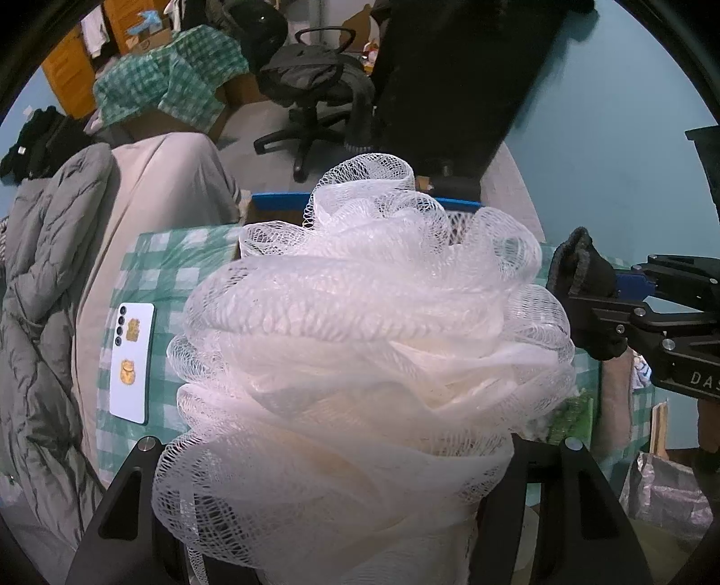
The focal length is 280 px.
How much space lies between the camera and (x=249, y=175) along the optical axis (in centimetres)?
120.7

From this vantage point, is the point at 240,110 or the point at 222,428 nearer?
the point at 222,428

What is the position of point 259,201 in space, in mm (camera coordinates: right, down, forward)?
(-89, -92, 230)

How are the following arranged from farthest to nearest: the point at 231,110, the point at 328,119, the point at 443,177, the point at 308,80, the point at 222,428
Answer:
1. the point at 231,110
2. the point at 328,119
3. the point at 443,177
4. the point at 308,80
5. the point at 222,428

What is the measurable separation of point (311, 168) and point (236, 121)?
746mm

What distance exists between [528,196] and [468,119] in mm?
355

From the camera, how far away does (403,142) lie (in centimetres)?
93.7

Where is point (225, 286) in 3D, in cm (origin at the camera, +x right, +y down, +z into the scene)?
(-3.6, -0.5, 6.9)

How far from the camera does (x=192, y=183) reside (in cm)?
75.5

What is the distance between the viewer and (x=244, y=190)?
1.159 metres

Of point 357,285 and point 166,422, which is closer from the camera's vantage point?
point 357,285

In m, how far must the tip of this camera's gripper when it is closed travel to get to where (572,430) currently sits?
0.304

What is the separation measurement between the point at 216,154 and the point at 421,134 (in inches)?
32.03

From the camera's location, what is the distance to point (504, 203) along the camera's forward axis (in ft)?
3.042

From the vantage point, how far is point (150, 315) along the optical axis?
0.930 ft

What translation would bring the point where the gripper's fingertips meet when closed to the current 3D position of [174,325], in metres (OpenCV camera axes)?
(-0.225, -0.007, 0.156)

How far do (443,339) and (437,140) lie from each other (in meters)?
1.099

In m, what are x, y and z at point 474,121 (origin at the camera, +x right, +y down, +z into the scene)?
(0.425, -0.666, 0.788)

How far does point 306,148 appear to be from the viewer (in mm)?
1155

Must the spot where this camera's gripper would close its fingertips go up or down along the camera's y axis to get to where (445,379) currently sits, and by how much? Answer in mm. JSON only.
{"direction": "up", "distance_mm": 17}

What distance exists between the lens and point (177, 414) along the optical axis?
252 millimetres

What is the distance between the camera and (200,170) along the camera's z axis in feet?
2.572

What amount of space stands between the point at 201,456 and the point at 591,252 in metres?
0.184

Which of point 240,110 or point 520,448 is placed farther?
point 240,110

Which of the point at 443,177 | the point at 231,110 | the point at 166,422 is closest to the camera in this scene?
the point at 166,422

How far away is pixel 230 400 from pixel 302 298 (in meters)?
0.032

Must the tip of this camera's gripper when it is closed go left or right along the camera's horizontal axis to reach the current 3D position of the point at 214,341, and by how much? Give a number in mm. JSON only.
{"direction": "left", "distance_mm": 38}
